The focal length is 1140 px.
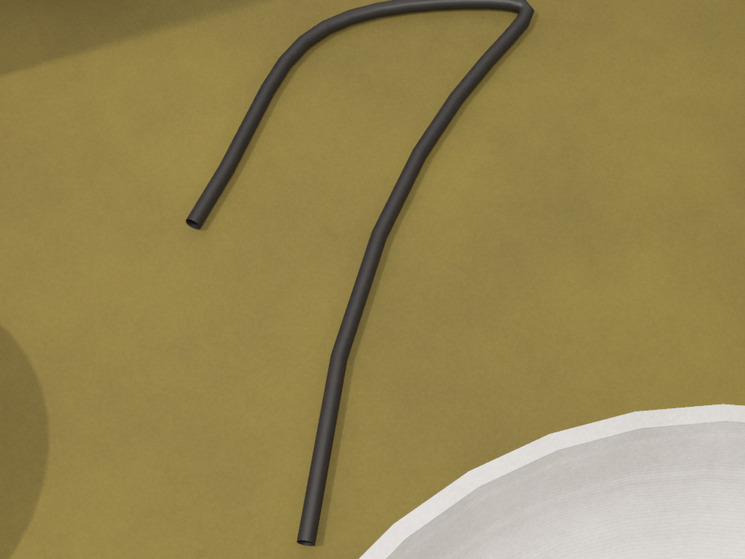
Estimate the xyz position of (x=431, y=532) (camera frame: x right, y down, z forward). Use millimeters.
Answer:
(10, 41, 186)

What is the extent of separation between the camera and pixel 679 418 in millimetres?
192

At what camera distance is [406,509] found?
238 mm

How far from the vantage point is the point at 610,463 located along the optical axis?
0.197 metres

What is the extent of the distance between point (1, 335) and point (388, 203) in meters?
0.093

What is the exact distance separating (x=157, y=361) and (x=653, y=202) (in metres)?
0.123

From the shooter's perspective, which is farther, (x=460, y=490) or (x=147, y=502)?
(x=147, y=502)

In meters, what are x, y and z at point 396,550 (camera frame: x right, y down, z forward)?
(0.004, 0.043, 0.182)

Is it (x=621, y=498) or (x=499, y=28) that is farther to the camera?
(x=499, y=28)

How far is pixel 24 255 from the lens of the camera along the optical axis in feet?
0.869

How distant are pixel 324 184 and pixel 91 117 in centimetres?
6.1

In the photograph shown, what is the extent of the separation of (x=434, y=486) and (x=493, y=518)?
46mm

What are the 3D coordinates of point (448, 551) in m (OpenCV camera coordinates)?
(0.013, 0.046, 0.193)

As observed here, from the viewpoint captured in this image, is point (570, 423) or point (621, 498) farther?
point (570, 423)

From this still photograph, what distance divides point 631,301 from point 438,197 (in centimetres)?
5.2

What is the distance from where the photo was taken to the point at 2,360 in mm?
252

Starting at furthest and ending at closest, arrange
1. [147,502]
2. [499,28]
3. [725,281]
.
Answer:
[499,28] > [725,281] > [147,502]

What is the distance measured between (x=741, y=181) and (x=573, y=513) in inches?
4.49

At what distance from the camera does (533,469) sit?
0.624ft

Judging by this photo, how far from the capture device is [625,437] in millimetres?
192

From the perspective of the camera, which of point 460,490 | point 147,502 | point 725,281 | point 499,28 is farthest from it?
point 499,28

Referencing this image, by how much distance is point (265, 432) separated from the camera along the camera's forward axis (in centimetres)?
24.5

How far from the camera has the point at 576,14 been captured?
0.303 m
